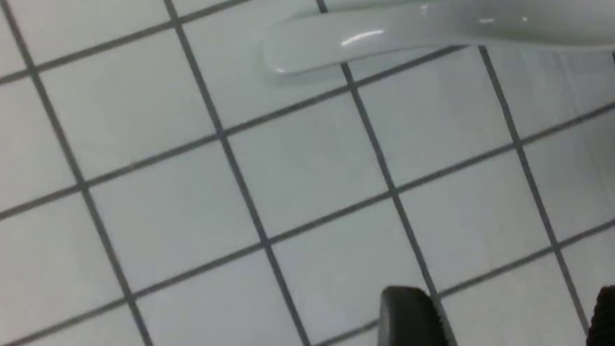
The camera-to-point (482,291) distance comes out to 22 cm.
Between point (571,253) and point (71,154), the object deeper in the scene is point (571,253).
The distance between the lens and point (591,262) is 23 cm.
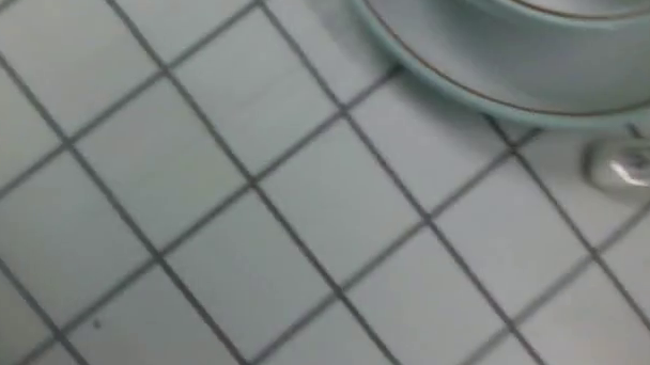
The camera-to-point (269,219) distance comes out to 32 cm.
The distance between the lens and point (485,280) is 34 cm.
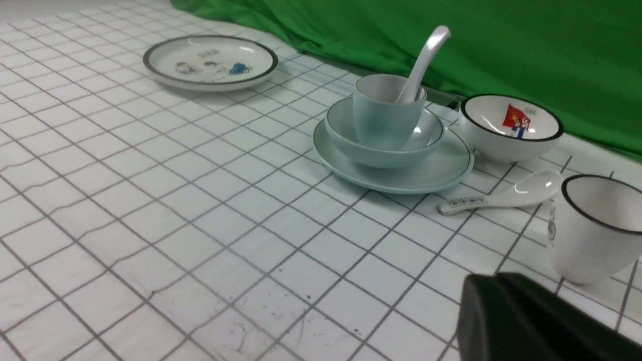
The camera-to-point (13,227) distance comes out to 39 cm.
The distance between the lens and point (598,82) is 58 cm.
